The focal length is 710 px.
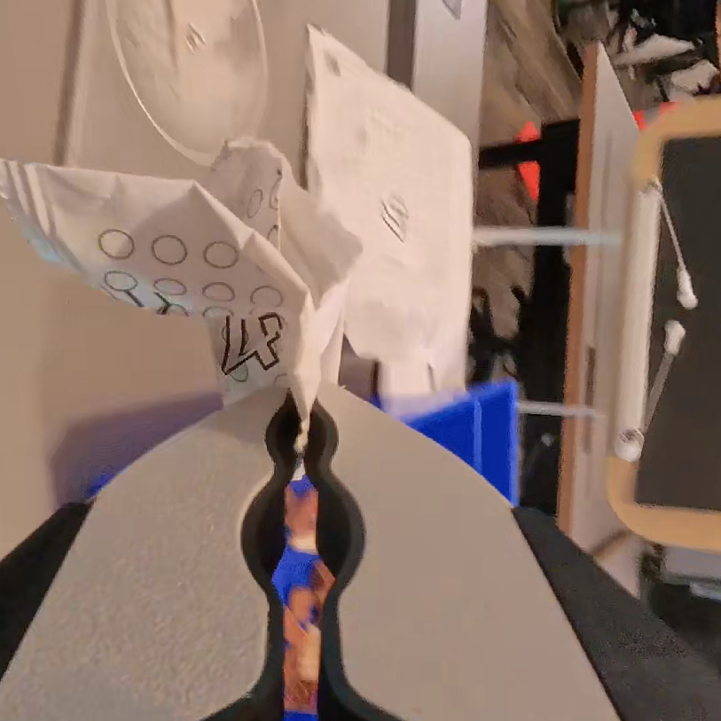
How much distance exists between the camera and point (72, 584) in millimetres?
77

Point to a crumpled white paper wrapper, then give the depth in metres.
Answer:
(190,265), 0.118 metres

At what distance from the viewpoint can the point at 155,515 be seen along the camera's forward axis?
0.293 ft

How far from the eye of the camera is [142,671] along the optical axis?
0.068 meters

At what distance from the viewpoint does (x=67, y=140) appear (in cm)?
29.2

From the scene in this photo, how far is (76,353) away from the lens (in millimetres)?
293

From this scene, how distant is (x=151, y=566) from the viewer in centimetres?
8.1
